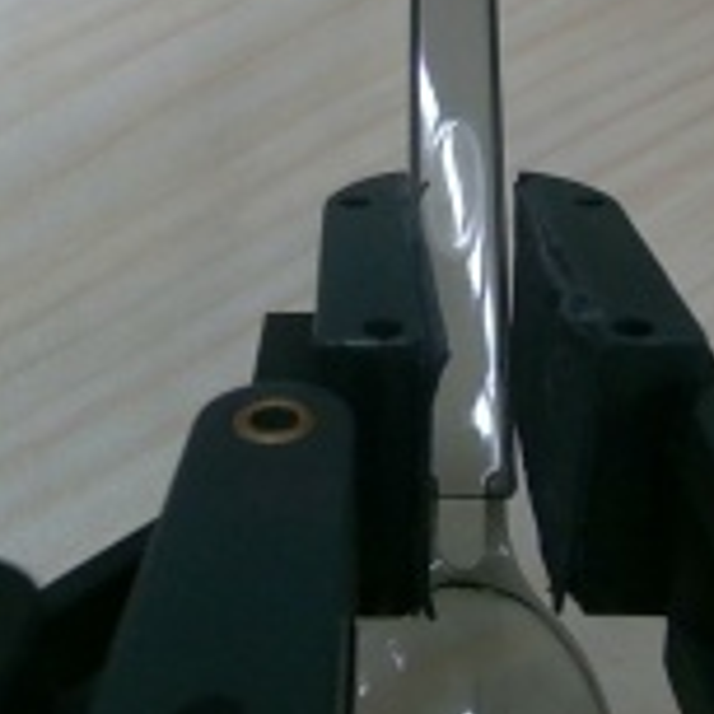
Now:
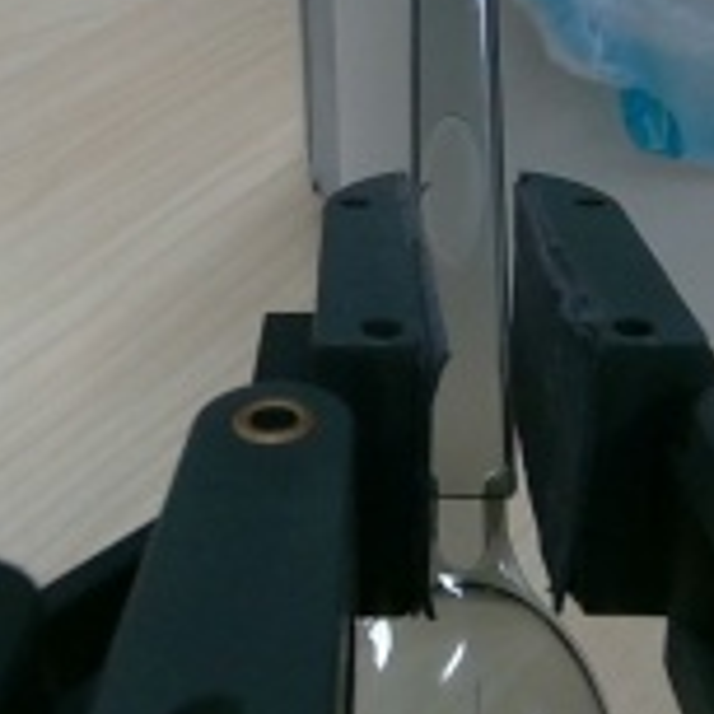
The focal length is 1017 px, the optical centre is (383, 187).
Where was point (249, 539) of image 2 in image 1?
on the gripper
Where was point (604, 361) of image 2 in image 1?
on the gripper
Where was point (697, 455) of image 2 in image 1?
on the gripper
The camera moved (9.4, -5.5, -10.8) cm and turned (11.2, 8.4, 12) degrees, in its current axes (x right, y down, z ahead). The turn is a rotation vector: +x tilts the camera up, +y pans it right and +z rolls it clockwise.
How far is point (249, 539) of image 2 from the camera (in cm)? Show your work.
Match in image 1: it moves with the camera, so can't triangulate
Estimated depth ≈ 6.0 cm
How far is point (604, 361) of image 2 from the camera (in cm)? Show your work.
Match in image 1: it moves with the camera, so can't triangulate
Estimated depth ≈ 7.6 cm
